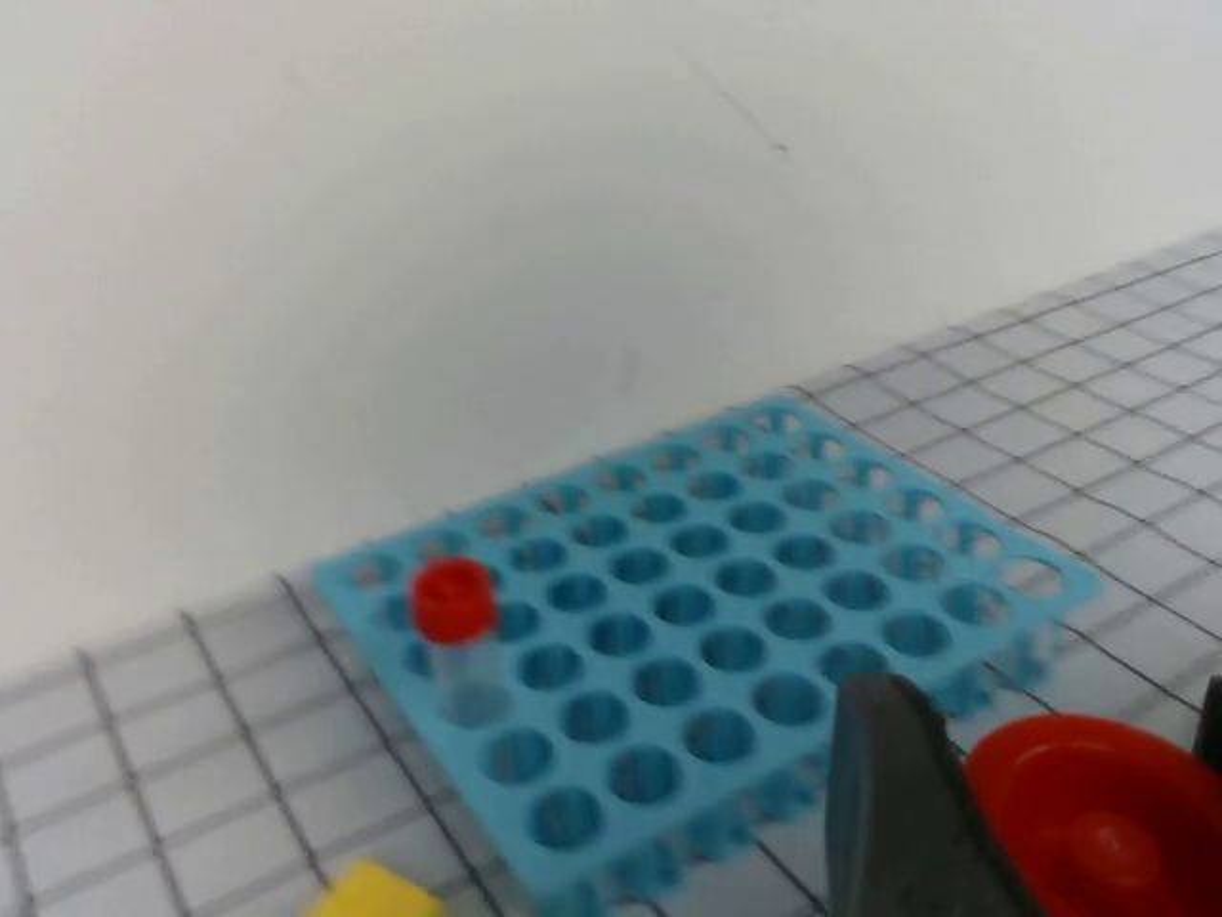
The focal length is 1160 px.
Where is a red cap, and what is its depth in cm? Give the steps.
Position in the image: (451, 591)
Opposite edges: (415, 610), (492, 591)
Apparent size = √((492 - 415)² + (610 - 591)²) = 79 px
Physical size ≈ 2.9 cm
Depth = focal length · physical size / apparent size = 1160 · 2.9 / 79 = 42.6 cm
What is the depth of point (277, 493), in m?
0.572
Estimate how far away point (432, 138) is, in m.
0.537
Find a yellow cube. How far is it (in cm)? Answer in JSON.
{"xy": [371, 889], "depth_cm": 40.0}
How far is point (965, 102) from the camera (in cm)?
71.4
